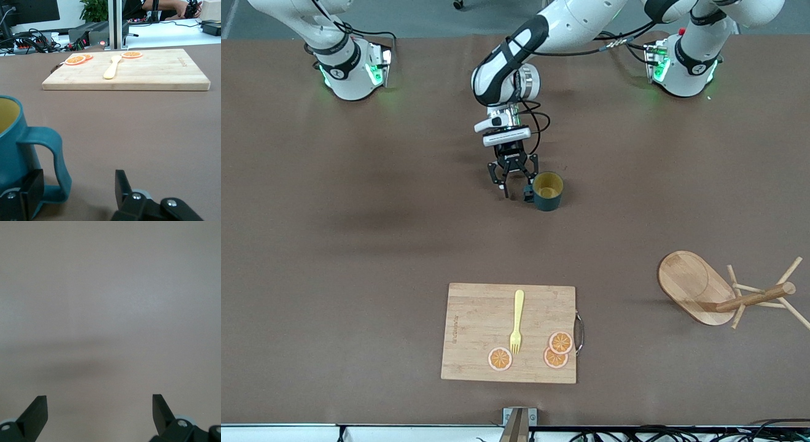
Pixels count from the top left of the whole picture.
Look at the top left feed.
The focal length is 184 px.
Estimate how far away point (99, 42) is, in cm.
72.3
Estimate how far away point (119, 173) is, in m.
0.15
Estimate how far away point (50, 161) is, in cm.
22.3
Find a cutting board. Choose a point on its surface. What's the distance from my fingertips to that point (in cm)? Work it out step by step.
Where the fingertips would meet: pixel (78, 184), depth: about 16.4 cm
Cutting board: pixel (150, 71), depth: about 39.5 cm
Ahead = object depth - fingertip depth = 39.5 - 16.4 = 23.1 cm
Right of the fingertips: about 14.0 cm
Down from the fingertips: about -15.8 cm
Straight-line distance = sqrt(ahead^2 + right^2 + down^2) = sqrt(23.1^2 + 14.0^2 + (-15.8)^2) = 31.3 cm
